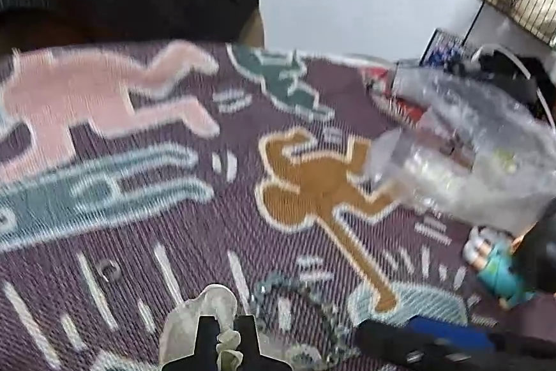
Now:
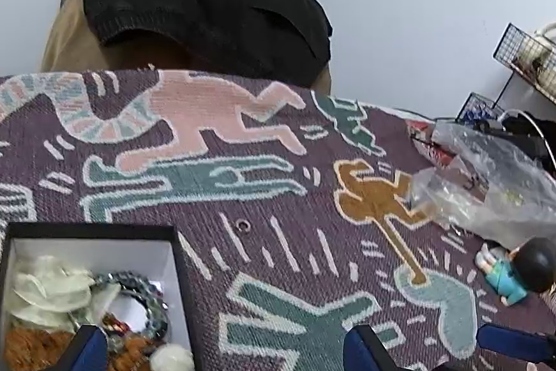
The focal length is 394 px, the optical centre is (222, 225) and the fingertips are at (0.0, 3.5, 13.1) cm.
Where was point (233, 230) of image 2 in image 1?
[95, 280]
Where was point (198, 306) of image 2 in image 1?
out of view
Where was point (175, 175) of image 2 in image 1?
[23, 205]
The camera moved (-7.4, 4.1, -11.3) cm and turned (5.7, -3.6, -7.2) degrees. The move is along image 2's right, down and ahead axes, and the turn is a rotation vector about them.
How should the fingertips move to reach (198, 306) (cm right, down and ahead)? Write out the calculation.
Same point in image 1: out of view, so can't triangulate
Estimated depth: about 27.2 cm
Right of the camera = (x - centre x) * depth / focal length = (198 - 222) * 27.2 / 394 = -1.7 cm
Down from the camera = (y - centre y) * depth / focal length = (306 - 225) * 27.2 / 394 = 5.6 cm
Offset = (right, down, depth) - fingertips = (-1.7, 5.6, 27.2) - (0.0, 3.5, 13.1) = (-1.7, 2.1, 14.1) cm
Is that point where the fingertips would close? no
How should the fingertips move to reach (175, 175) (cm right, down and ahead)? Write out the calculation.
Same point in image 1: (23, 205)
Lens distortion: too large to triangulate
Estimated depth: about 36.5 cm
Right of the camera = (x - centre x) * depth / focal length = (175 - 222) * 36.5 / 394 = -4.4 cm
Down from the camera = (y - centre y) * depth / focal length = (175 - 225) * 36.5 / 394 = -4.6 cm
Offset = (right, down, depth) - fingertips = (-4.4, -4.6, 36.5) - (0.0, 3.5, 13.1) = (-4.4, -8.1, 23.4) cm
Is that point where the fingertips would close? no
